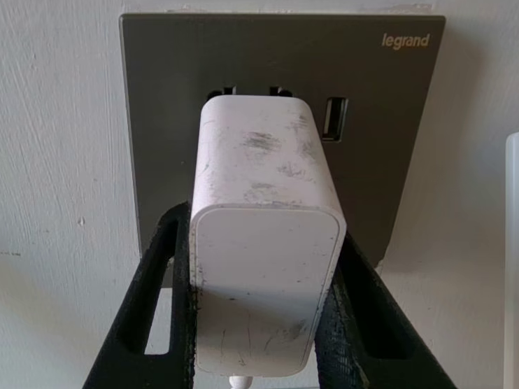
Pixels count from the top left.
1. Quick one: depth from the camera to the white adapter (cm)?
about 9.0 centimeters
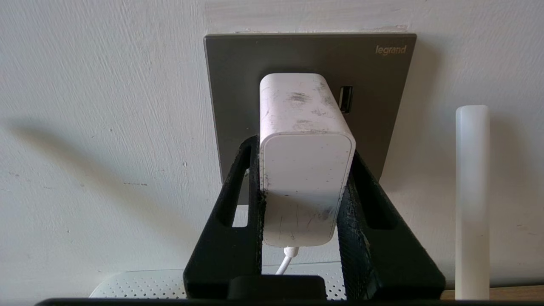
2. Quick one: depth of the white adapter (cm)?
about 9.1 centimeters
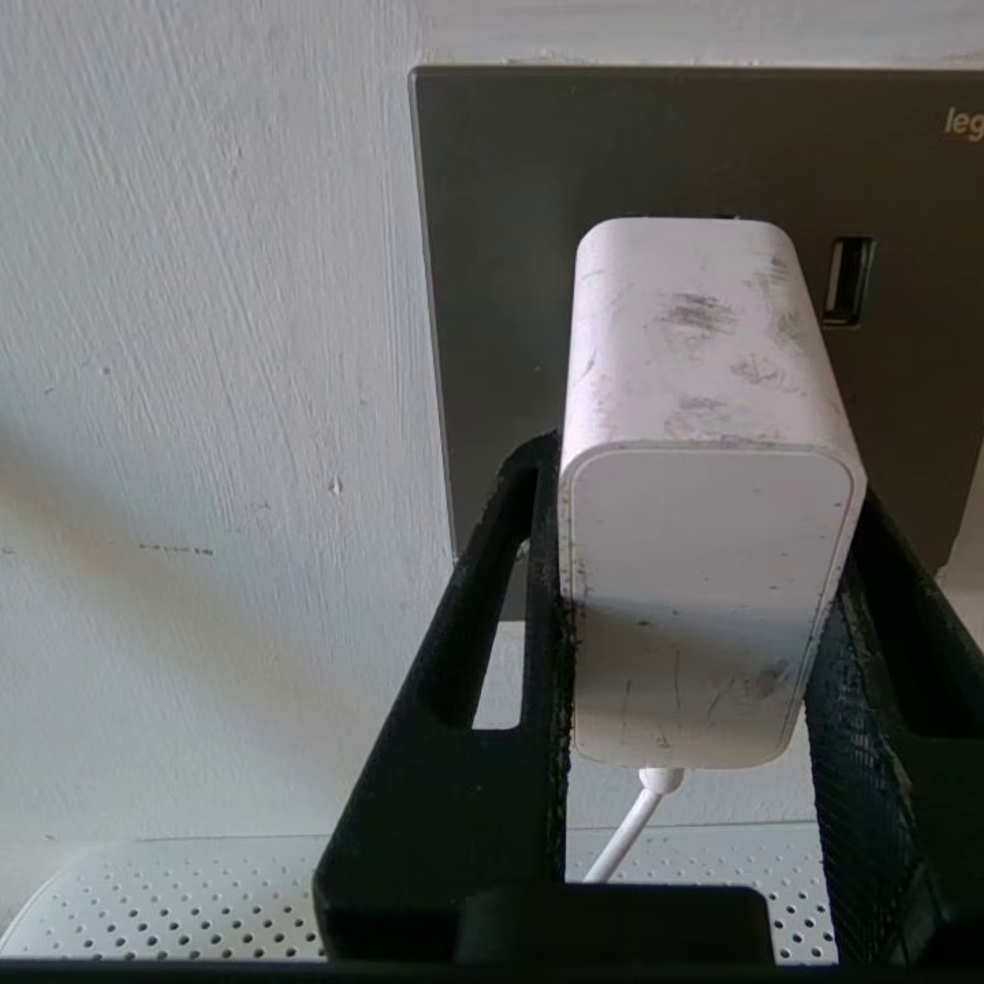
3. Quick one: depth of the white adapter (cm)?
about 9.1 centimeters
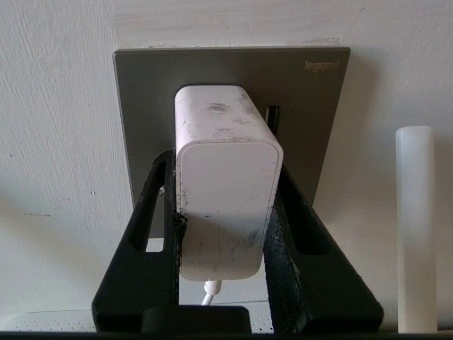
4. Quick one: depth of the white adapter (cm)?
about 8.8 centimeters
